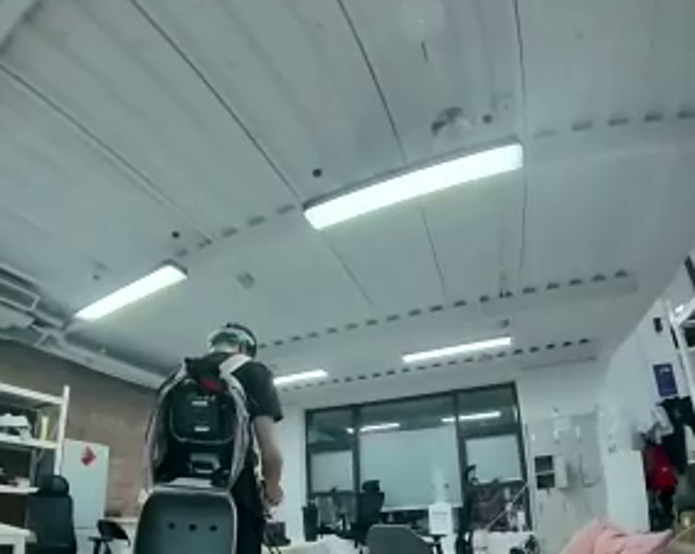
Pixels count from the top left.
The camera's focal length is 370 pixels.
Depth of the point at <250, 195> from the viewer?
2.44 metres
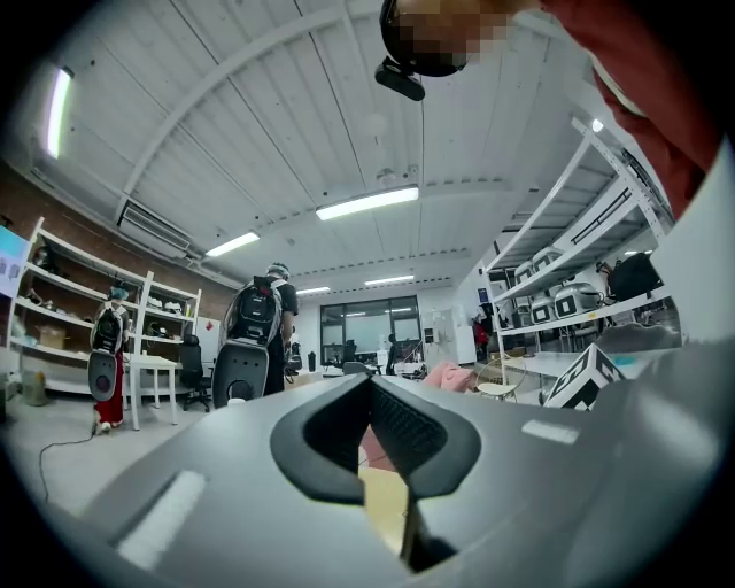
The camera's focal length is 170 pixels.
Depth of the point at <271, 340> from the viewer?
1.05 metres
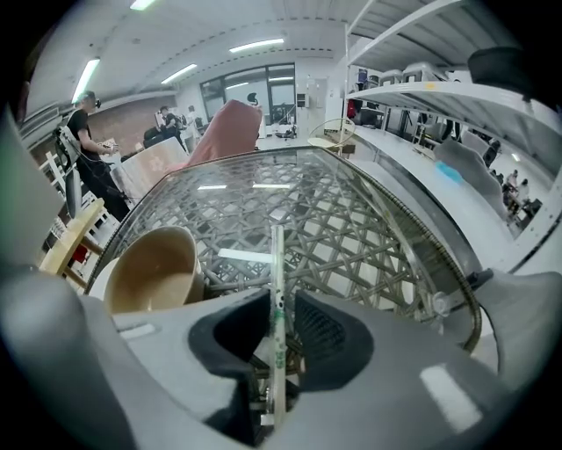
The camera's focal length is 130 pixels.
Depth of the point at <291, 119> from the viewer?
3.86 metres
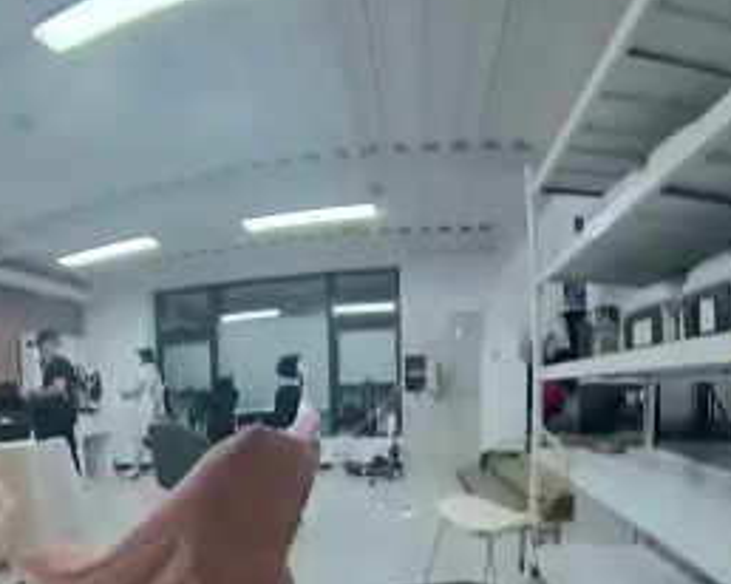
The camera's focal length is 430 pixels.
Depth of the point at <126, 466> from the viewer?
4.74 metres
